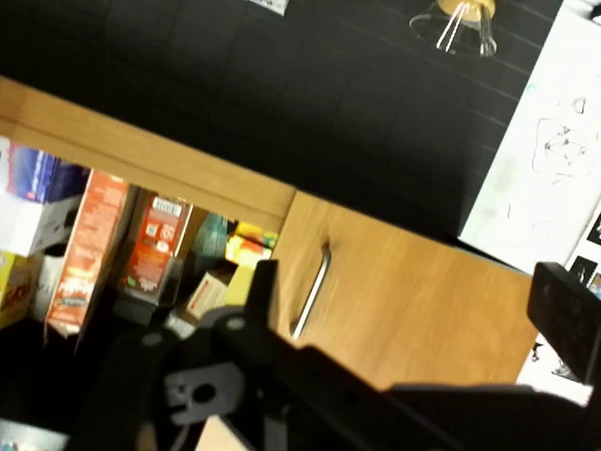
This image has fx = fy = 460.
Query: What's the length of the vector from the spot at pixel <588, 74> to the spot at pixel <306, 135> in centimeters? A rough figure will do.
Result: roughly 67 cm
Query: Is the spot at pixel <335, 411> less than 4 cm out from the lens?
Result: no
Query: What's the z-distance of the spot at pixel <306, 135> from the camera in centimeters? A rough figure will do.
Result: roughly 77 cm
